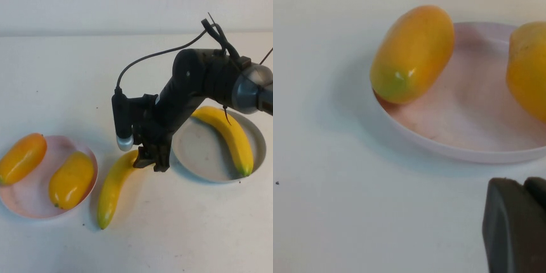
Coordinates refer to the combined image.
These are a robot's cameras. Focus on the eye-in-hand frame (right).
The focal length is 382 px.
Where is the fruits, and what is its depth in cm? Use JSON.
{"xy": [414, 54], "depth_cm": 29.0}
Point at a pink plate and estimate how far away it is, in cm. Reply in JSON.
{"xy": [468, 133], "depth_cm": 29.5}
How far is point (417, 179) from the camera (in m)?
0.27
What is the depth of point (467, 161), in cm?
27.6
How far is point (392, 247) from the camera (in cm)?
23.3
